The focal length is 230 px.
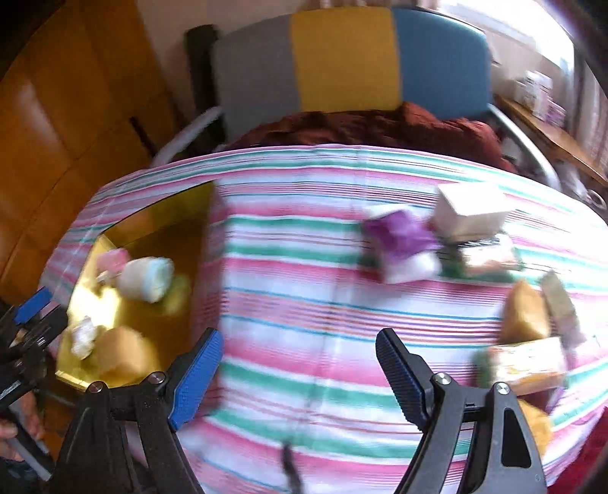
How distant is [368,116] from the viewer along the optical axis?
64.4 cm

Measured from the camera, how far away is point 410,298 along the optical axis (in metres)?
0.210

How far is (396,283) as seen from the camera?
0.220 meters

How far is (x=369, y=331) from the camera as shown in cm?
19.9

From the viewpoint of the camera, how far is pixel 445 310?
0.196 metres

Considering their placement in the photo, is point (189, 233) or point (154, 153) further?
point (154, 153)

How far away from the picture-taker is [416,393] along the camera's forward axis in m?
0.066

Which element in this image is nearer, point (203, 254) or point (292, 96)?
point (203, 254)

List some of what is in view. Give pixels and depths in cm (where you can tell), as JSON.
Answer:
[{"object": "yellow packet", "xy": [528, 365]}, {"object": "purple packet", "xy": [399, 235], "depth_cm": 19.3}, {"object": "tray", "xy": [159, 224], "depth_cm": 33.8}, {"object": "white box", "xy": [471, 217], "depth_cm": 19.9}]

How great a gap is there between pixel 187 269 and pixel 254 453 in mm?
231

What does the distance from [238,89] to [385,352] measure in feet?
3.503

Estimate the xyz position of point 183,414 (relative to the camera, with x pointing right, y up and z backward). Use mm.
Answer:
(-41, -53, -63)

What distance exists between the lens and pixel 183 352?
21.8 cm

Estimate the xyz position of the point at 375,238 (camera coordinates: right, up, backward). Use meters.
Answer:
(0.075, 0.026, -0.220)

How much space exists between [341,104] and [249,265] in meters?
0.786

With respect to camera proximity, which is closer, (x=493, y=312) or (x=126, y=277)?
(x=493, y=312)

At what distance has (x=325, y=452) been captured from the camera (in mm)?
143

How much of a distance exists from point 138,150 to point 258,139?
0.863 m
